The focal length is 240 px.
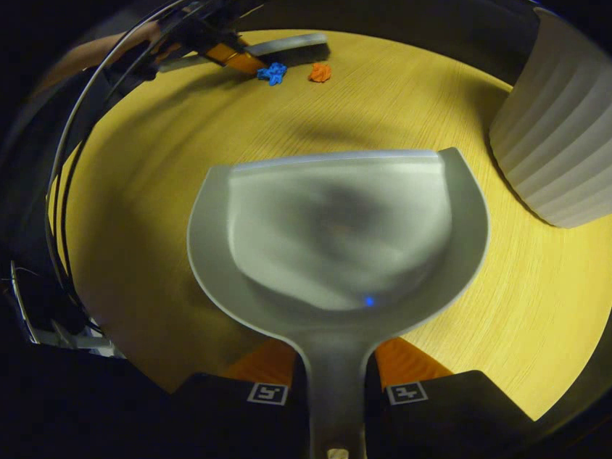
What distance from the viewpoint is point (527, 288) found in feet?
0.434

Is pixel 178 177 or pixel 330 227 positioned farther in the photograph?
pixel 178 177

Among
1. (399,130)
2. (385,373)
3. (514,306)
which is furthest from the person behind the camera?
(399,130)

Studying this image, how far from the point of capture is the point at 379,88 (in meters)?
0.236

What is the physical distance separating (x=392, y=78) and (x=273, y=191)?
256 millimetres

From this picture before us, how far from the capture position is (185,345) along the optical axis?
6.74 inches

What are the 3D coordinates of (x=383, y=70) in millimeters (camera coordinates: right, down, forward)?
(104, -266, 251)

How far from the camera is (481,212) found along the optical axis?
0.361 feet

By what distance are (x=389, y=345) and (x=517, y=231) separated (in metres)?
0.178

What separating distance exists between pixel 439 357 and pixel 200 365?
0.207m

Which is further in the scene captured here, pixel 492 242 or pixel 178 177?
pixel 178 177

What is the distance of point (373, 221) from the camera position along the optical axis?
6.13 inches

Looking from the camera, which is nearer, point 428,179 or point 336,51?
point 428,179

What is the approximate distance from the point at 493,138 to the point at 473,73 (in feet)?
0.775

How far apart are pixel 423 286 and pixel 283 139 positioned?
0.202 metres

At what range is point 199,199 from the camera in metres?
0.169

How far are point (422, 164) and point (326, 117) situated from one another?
13.0 centimetres

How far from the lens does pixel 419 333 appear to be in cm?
14.5

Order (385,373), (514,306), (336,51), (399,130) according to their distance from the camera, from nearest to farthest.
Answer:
(385,373)
(514,306)
(399,130)
(336,51)

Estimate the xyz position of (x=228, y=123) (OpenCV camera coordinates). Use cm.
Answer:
(-10.0, -14.5, 24.7)

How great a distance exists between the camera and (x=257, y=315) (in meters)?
0.129

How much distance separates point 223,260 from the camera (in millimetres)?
163

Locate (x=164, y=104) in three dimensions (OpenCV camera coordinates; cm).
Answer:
(-26.6, -24.8, 30.1)
